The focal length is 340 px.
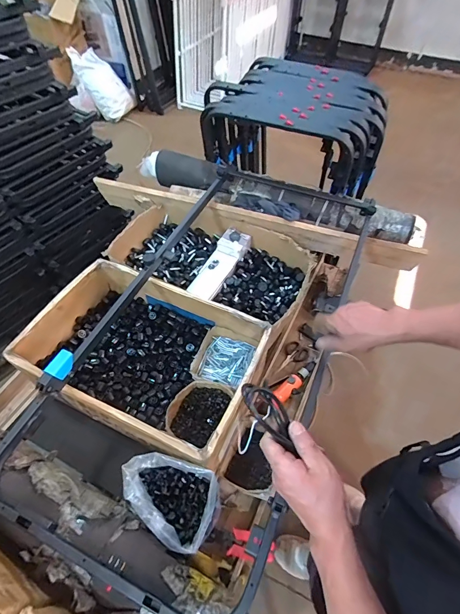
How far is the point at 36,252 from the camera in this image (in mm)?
1458

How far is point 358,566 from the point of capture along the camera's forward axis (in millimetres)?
399

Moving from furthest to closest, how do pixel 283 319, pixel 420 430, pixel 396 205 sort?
pixel 396 205
pixel 420 430
pixel 283 319

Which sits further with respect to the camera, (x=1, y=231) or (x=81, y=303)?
(x=1, y=231)

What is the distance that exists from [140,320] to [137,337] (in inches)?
1.96

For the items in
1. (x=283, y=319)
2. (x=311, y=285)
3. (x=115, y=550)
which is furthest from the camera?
(x=311, y=285)

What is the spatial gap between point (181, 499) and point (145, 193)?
905 millimetres

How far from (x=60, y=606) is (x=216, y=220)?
967 millimetres

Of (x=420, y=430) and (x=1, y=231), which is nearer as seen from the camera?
(x=1, y=231)

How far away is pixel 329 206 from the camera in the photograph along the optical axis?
1.040 metres

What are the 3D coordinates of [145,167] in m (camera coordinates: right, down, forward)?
(-0.315, -0.518, 1.266)

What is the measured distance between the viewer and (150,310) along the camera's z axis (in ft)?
3.149

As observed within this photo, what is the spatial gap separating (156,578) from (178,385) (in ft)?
1.278

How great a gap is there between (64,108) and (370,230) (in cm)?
123.4

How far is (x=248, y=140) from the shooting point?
1.338 meters

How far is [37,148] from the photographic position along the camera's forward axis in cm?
129.8

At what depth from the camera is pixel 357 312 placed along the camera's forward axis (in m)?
0.600

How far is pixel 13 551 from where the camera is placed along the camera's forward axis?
0.559 m

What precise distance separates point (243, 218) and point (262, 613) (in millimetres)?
1296

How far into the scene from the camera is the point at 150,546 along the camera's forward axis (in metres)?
0.573

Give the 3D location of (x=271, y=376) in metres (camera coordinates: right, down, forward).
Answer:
(0.121, 0.201, 0.987)

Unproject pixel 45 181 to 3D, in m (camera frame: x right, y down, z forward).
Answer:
(-0.753, -0.512, 1.389)

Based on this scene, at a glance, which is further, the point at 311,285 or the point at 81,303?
the point at 311,285
